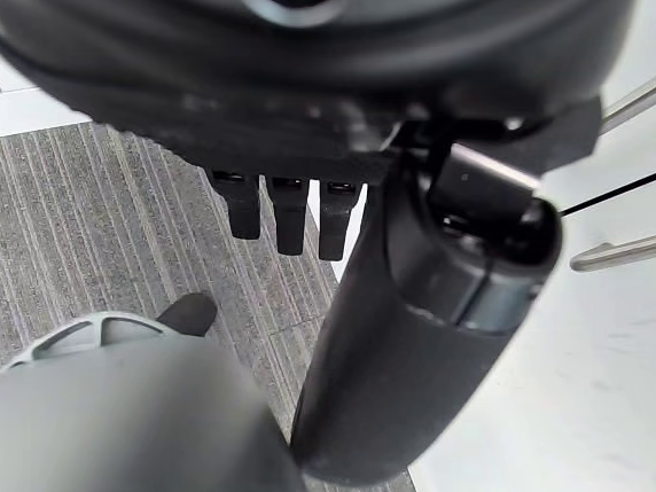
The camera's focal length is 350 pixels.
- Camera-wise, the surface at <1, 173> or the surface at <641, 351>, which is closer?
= surface at <641, 351>
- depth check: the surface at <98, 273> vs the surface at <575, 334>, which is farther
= surface at <98, 273>
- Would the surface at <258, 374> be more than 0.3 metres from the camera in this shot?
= Yes
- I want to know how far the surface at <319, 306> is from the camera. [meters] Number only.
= 0.645
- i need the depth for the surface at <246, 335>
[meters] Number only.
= 0.603
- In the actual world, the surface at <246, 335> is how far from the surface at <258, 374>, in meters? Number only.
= 0.070
